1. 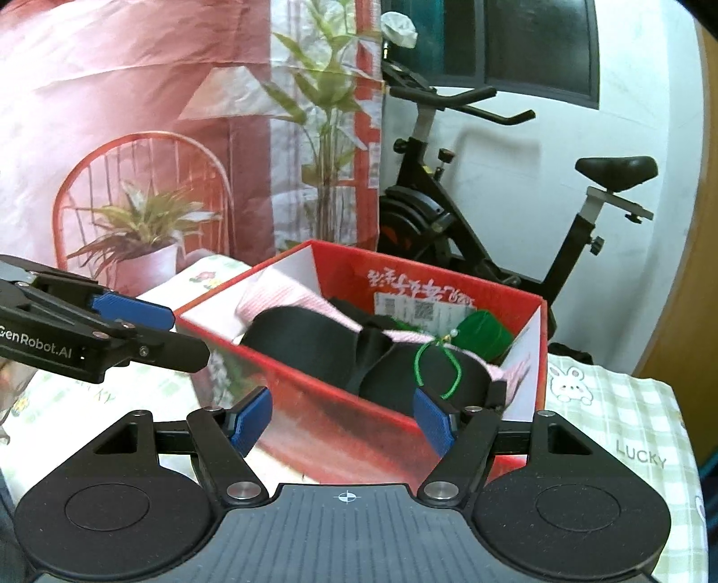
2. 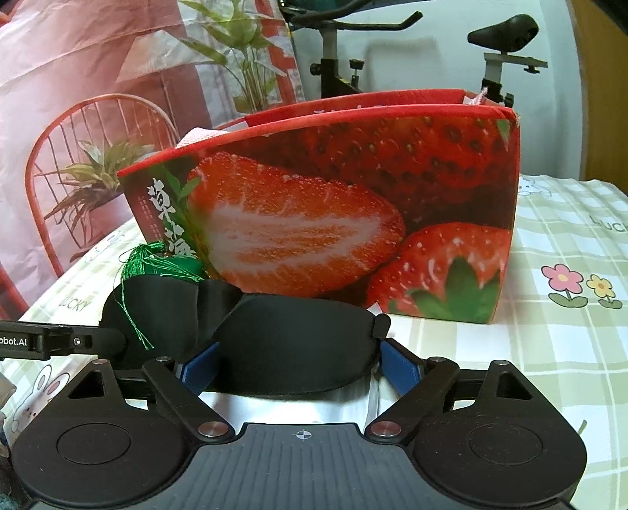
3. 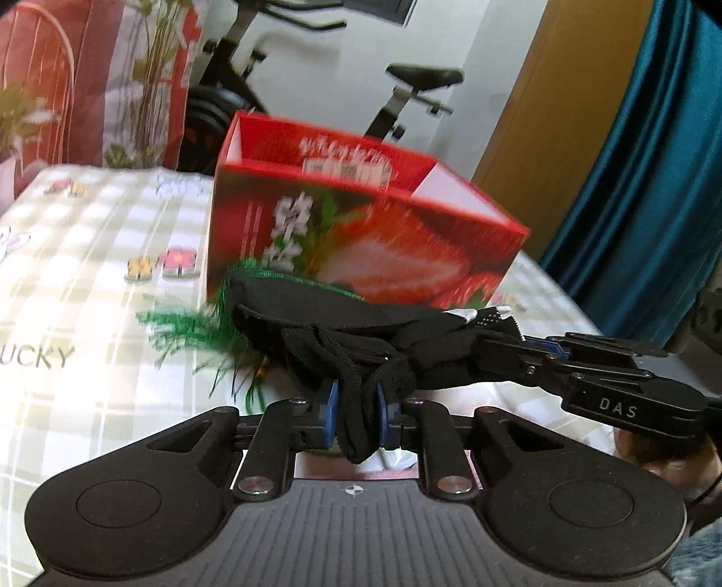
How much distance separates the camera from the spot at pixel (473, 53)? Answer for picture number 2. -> 727 millimeters
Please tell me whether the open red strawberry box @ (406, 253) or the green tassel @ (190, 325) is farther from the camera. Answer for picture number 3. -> the open red strawberry box
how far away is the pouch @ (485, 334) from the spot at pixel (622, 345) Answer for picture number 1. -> 1096 millimeters
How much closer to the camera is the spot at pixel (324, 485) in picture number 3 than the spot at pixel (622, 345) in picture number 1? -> 875 millimeters
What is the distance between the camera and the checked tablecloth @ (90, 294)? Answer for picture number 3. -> 235 millimeters
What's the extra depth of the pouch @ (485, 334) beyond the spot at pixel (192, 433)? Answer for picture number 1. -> 249 millimeters
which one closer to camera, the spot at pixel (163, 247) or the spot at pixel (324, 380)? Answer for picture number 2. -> the spot at pixel (324, 380)
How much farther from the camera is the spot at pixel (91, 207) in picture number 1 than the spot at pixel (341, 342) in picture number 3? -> 318 millimeters
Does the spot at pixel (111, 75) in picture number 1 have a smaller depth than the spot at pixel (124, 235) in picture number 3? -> no
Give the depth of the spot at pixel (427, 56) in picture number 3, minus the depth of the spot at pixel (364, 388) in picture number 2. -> 919 millimeters
